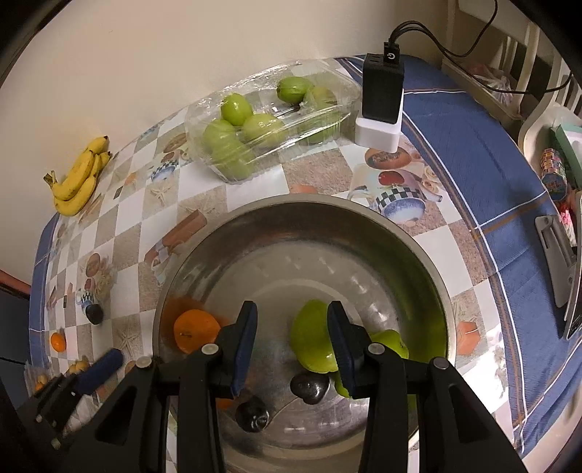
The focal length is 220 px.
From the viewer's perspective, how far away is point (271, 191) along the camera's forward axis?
0.720 ft

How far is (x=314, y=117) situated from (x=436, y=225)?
0.152 meters

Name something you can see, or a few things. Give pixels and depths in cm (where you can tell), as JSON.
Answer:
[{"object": "counter", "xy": [473, 153]}, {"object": "black charger block", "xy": [383, 87], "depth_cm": 14.7}]

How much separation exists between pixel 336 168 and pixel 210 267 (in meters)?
0.155

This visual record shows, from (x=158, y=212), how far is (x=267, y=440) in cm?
27.8

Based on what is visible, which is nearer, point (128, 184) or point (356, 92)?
point (356, 92)

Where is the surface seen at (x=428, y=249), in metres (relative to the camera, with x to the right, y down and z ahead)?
(0.118, 0.000, 0.164)

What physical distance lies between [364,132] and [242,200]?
0.146 meters

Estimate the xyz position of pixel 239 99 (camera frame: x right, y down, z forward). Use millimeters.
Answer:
(-63, -187, 227)

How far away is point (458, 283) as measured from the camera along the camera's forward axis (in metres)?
0.148

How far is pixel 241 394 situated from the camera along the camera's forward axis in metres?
0.157

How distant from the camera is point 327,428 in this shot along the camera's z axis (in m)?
0.134

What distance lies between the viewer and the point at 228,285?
0.191 meters

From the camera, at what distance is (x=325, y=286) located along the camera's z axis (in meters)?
0.175

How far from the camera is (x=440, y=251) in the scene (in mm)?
161

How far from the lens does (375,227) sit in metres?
0.154

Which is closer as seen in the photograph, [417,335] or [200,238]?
[417,335]

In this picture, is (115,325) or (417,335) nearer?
(417,335)
